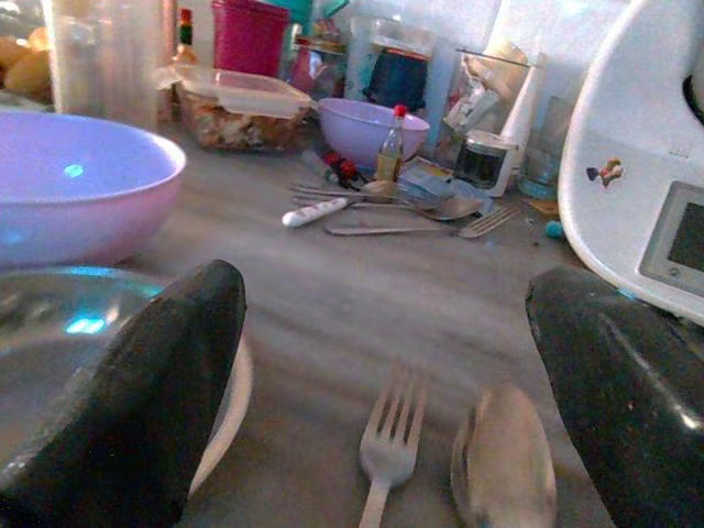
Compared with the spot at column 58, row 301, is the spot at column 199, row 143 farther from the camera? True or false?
True.
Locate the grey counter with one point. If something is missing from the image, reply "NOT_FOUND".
column 330, row 286
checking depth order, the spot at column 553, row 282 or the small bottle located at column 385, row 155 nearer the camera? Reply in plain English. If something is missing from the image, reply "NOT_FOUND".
The spot at column 553, row 282 is in front.
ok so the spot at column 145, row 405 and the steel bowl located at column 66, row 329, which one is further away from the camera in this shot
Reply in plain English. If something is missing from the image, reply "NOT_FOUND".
The steel bowl located at column 66, row 329 is further away.
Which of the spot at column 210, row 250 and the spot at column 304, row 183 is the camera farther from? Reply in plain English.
The spot at column 304, row 183 is more distant.
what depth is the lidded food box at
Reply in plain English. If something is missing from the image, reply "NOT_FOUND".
The lidded food box sits about 43.2 centimeters away.
